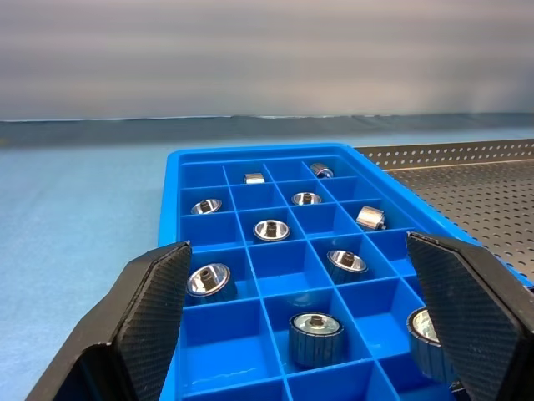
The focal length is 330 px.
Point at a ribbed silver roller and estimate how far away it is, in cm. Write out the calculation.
Pixel: (315, 333)
Edge pixels: (289, 340), (344, 340)
Span in the image = 344 - 289 = 55 px
Physical span: about 3.3 cm
Depth = focal length * physical span / span in the image = 330 * 3.3 / 55 = 19.8 cm
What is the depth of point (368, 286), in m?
0.232
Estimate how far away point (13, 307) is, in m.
0.242
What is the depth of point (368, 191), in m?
0.365
